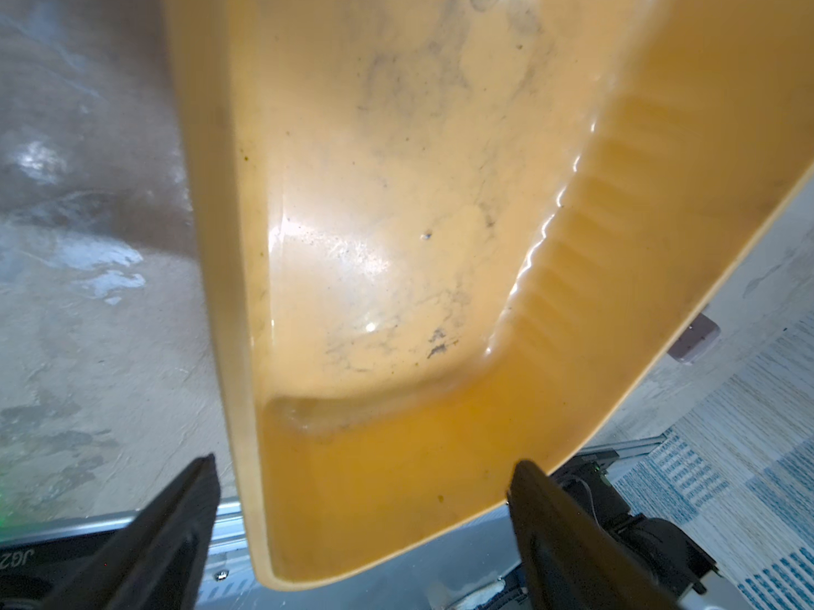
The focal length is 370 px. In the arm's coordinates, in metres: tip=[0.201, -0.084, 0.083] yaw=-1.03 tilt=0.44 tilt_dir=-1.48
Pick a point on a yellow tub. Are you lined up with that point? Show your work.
Yellow tub: at (501, 144)
Spot straight below the gripper: (303, 304)
Offset right in the image ~ 0.080 m
Offset up in the image ~ 0.049 m
Image right, in the arm's axes = (cos(yaw), sin(yaw)) = (cos(-1.03), sin(-1.03)) = (0.515, -0.857)
Image up, in the arm's axes = (-sin(yaw), cos(yaw)) = (0.857, 0.515)
Move = offset right * image right + offset up * image up = 0.080 * (0.515, -0.857) + 0.049 * (0.857, 0.515) = (0.083, -0.043) m
New position = tip + move = (0.201, -0.084) + (0.083, -0.043) = (0.284, -0.127) m
Distance to move = sqrt(0.083**2 + (-0.043)**2) = 0.093 m
Lined up (within 0.02 m)? 0.093 >= 0.02, so no
